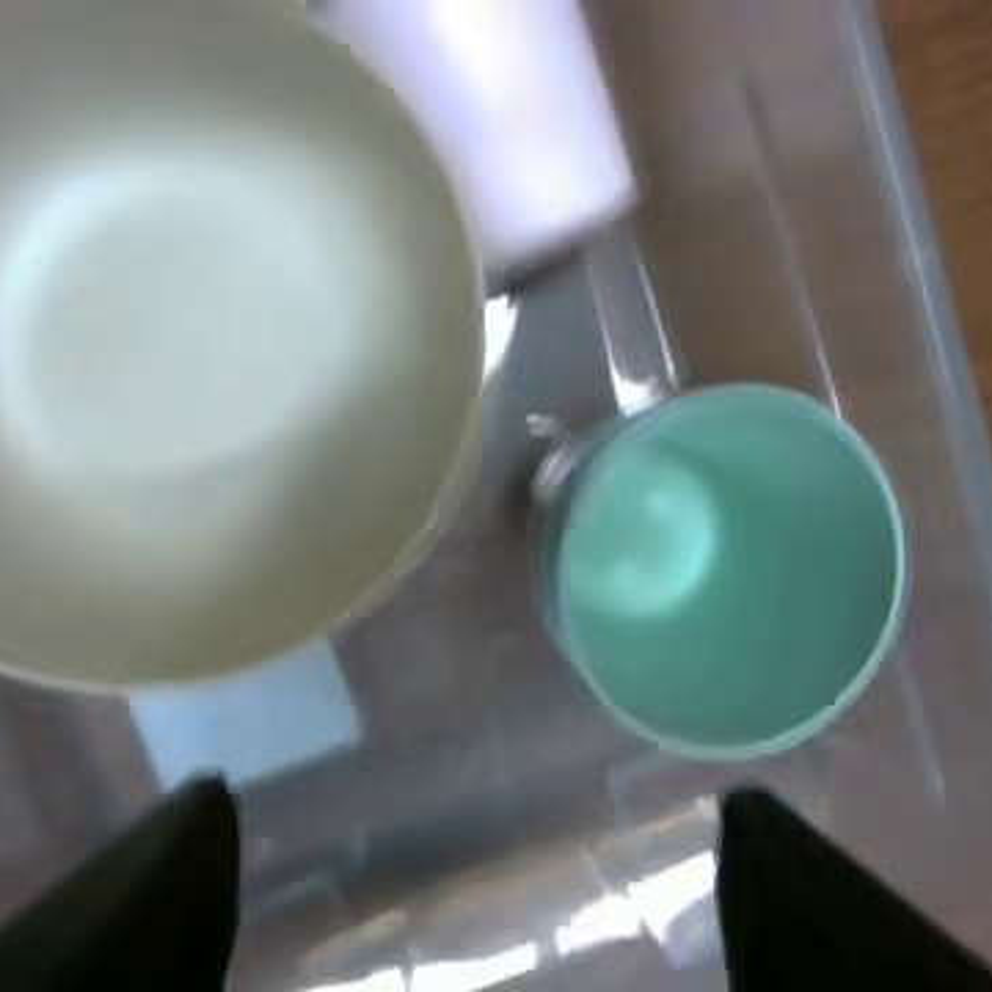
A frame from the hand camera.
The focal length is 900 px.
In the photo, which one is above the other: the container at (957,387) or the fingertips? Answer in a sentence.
The container at (957,387) appears above the fingertips in the photo.
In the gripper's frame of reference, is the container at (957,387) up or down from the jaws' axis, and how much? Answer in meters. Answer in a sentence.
It's 0.032 m down.
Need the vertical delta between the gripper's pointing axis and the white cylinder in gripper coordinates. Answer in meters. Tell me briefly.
About 0.061 m up.
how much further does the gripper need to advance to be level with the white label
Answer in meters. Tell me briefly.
0.171 m along the approach axis.
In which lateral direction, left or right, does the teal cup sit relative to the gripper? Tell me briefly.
Going by the photo, right.
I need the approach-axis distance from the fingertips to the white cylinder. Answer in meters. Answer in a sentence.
That'd be 0.181 m.
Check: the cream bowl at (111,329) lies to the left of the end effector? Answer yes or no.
yes
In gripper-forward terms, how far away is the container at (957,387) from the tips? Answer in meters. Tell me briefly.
Around 0.234 m forward.
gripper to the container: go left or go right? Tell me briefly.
Right.
